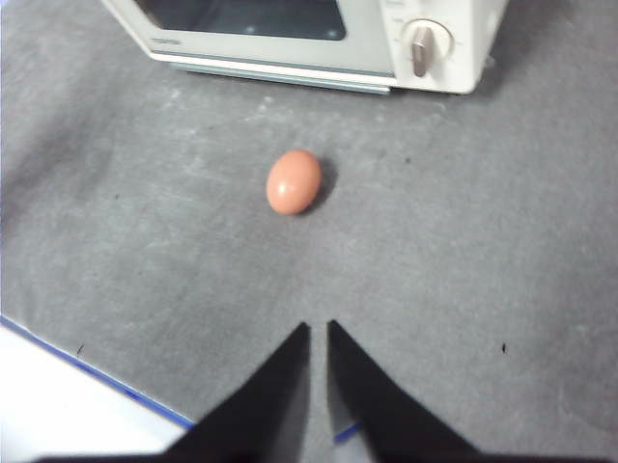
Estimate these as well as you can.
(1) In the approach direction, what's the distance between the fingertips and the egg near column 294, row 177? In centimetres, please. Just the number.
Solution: 24.0
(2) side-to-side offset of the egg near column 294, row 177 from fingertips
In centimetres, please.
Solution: 1.8 to the left
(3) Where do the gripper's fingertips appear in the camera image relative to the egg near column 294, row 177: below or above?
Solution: below
